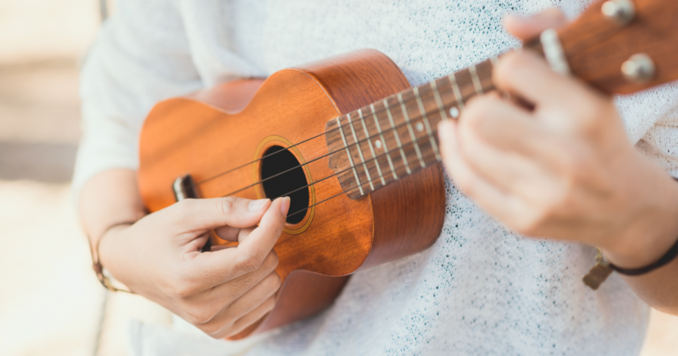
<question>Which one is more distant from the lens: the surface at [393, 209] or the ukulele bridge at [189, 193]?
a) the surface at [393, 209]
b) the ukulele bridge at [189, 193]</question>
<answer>b)</answer>
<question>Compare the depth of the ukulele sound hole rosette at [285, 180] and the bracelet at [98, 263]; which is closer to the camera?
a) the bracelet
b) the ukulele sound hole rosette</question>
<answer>b)</answer>
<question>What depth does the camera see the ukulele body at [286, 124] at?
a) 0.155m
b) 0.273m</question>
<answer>b)</answer>
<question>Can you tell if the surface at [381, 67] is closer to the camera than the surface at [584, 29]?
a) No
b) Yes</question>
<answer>a)</answer>
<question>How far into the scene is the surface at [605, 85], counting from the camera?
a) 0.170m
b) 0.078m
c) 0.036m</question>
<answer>a)</answer>
